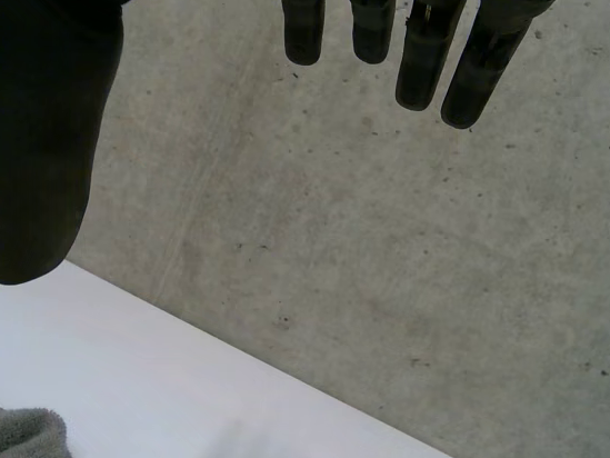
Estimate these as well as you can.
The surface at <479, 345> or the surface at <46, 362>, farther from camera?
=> surface at <479, 345>
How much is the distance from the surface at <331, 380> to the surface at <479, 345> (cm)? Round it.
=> 22
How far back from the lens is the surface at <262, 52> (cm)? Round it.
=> 65
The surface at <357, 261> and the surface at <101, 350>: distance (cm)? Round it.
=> 37
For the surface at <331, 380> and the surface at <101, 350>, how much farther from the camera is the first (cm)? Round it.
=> 14
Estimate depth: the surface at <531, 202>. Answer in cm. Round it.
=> 61
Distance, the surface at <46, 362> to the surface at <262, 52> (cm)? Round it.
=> 50
